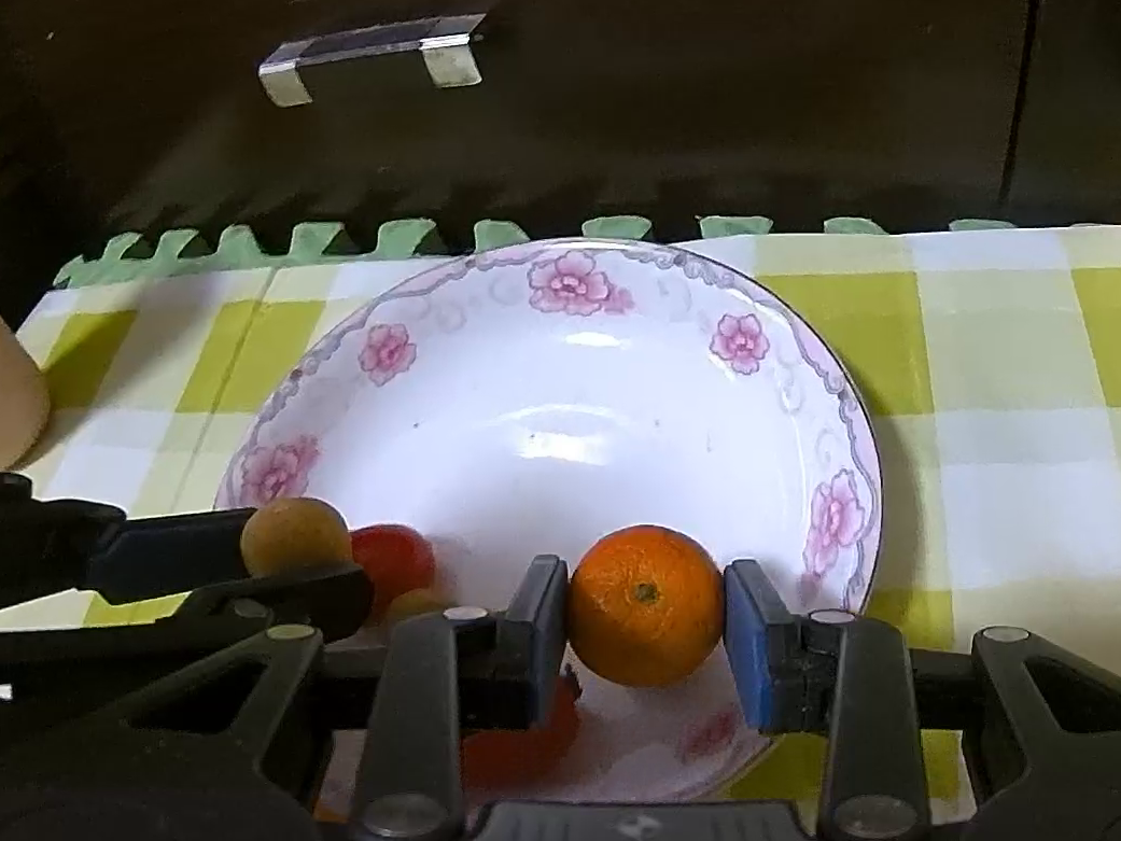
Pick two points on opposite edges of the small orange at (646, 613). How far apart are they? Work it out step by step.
Real size ≈ 2.9 cm
Edges: (646, 526), (646, 688)
Size in pixels = 688 - 526 = 162 px
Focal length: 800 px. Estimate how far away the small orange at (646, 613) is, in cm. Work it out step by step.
Depth = focal length · real size / size in pixels = 800 · 2.9 / 162 = 14.3 cm
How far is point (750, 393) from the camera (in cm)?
23.0
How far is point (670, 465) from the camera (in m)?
0.230
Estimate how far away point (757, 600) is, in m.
0.119
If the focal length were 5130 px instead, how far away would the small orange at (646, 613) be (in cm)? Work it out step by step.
Depth = focal length · real size / size in pixels = 5130 · 2.9 / 162 = 91.8 cm
